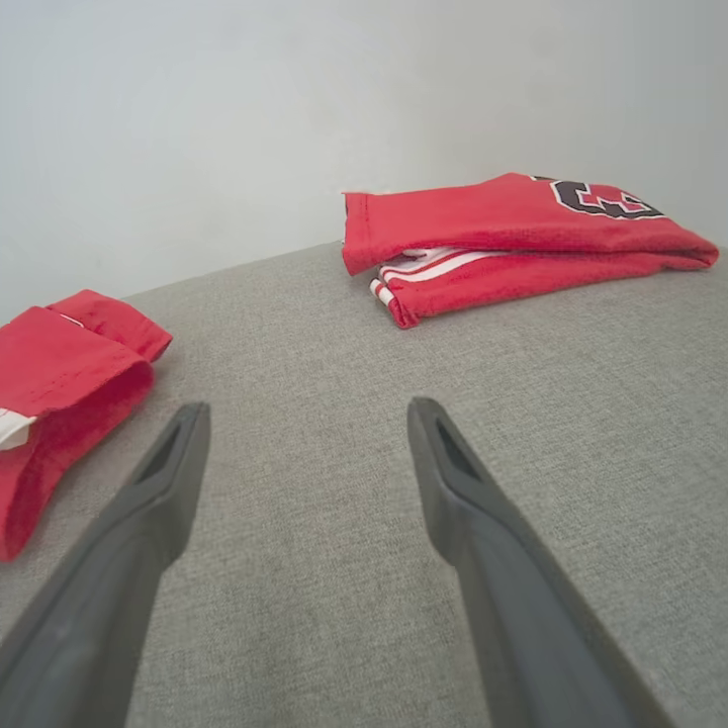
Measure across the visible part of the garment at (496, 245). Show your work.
Real size ≈ 20.6 cm
Edge pixels: (346, 264), (677, 224)
Apparent size = √((677 - 346)² + (264 - 224)²) = 333 px
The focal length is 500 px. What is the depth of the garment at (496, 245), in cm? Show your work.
Depth = focal length · real size / apparent size = 500 · 20.6 / 333 = 30.9 cm
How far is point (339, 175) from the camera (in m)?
0.579
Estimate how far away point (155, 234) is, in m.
0.575
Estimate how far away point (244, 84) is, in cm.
51.4
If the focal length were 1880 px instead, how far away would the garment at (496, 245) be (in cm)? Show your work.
Depth = focal length · real size / apparent size = 1880 · 20.6 / 333 = 116.3 cm
